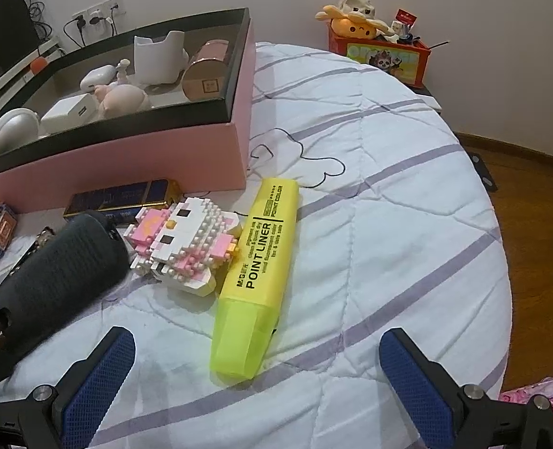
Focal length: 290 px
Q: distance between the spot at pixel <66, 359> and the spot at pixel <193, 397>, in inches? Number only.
2.9
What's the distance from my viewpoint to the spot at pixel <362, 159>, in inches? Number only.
7.1
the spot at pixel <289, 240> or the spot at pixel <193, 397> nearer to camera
spot at pixel <193, 397>
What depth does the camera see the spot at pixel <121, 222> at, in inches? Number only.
6.2
